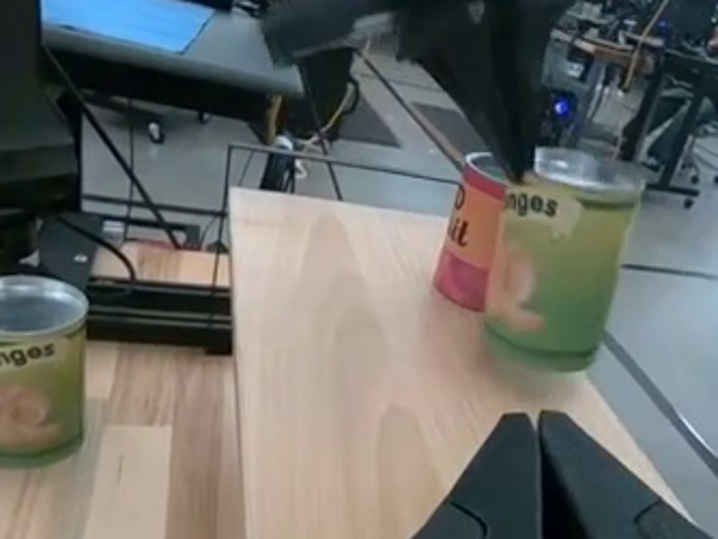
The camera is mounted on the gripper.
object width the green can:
6.4 cm
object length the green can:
10.5 cm
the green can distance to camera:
34.2 cm
